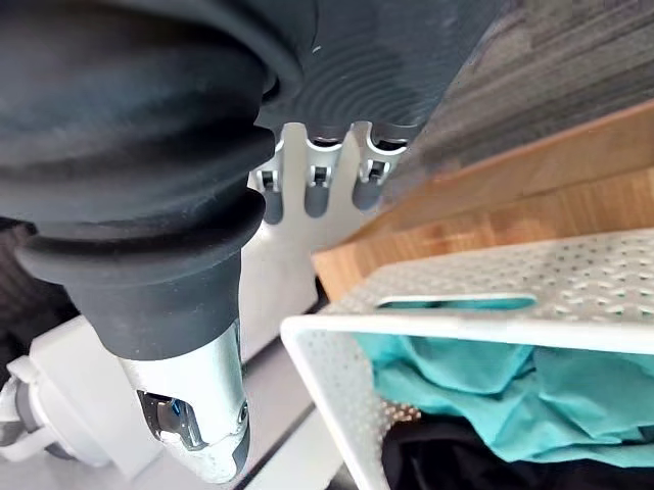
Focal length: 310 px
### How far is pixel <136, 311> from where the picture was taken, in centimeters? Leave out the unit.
6.0

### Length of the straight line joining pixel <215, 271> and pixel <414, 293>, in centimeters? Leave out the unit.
23.8

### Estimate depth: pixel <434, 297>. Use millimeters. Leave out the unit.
253

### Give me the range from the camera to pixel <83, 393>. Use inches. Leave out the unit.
14.8

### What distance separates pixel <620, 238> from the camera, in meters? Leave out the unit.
0.232

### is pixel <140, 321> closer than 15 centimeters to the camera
Yes.

